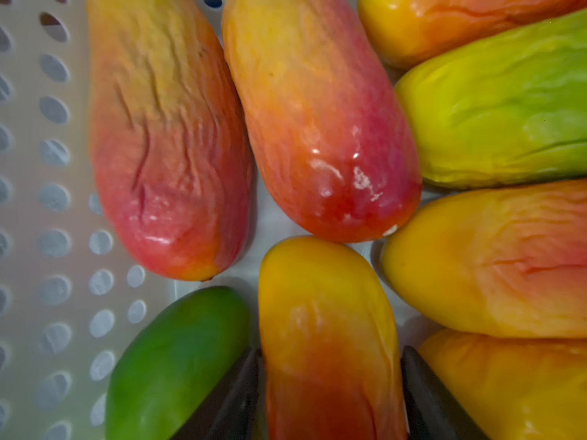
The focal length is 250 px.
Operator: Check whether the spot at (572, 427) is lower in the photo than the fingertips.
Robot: Yes
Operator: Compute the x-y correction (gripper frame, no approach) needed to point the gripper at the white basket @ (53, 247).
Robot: Left 0.094 m; up 0.042 m
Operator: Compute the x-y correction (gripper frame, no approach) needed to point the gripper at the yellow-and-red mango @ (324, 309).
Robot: Left 0.002 m; up 0.028 m
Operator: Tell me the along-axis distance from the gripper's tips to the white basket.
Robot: 0.008 m
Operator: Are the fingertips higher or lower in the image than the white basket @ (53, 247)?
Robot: Lower
